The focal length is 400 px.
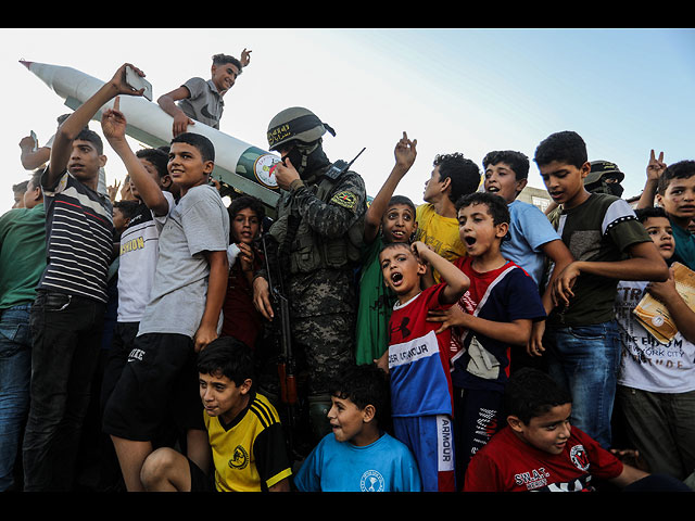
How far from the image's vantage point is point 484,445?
2.07 m

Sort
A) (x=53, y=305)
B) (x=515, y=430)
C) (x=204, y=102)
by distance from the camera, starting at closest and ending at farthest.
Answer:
(x=515, y=430) < (x=53, y=305) < (x=204, y=102)

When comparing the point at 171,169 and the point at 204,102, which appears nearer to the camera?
the point at 171,169

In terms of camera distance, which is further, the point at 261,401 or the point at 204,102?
the point at 204,102

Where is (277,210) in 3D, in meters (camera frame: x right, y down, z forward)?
(-0.57, -0.41, 3.23)

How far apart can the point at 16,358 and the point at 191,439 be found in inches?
56.1

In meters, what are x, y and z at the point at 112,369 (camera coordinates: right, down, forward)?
(-1.41, 0.65, 2.38)

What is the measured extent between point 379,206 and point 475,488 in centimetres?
172

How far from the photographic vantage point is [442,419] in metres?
2.09

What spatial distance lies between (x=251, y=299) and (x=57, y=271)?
121 cm

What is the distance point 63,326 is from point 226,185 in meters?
3.51

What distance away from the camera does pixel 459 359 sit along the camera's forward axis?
227 centimetres

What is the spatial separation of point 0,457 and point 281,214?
2.42m

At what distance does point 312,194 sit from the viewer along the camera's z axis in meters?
2.78

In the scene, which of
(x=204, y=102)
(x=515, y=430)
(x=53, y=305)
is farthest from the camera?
(x=204, y=102)

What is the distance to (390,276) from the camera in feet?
8.02

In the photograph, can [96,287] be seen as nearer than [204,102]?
Yes

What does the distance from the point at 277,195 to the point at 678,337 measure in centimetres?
418

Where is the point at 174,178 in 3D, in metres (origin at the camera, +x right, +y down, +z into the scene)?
(-1.11, -0.53, 2.55)

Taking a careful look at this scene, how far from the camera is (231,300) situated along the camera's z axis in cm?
286

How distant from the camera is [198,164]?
8.54 feet

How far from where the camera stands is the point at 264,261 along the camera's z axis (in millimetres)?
2943

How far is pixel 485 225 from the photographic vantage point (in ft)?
7.77
